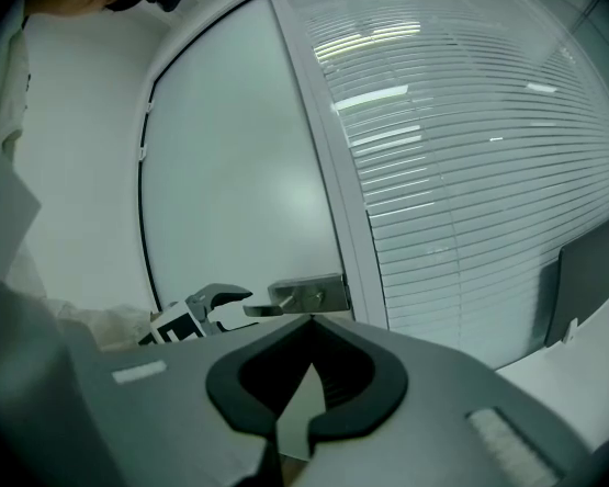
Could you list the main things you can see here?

There is a frosted door with a metal handle, a set of slatted blinds, a white wall, a black-and-white marker and parts of a grey gripper.

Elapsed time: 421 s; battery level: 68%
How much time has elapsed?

The elapsed time is 421 s.

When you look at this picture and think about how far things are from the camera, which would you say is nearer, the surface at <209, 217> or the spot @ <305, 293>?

The spot @ <305, 293>.

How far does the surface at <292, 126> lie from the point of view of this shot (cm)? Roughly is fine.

~31 centimeters.

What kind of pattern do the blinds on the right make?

Parallel horizontal stripes

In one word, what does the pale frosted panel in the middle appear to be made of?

Glass

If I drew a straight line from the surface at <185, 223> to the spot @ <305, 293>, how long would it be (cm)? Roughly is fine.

~44 centimeters.

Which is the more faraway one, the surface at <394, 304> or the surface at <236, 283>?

The surface at <236, 283>.

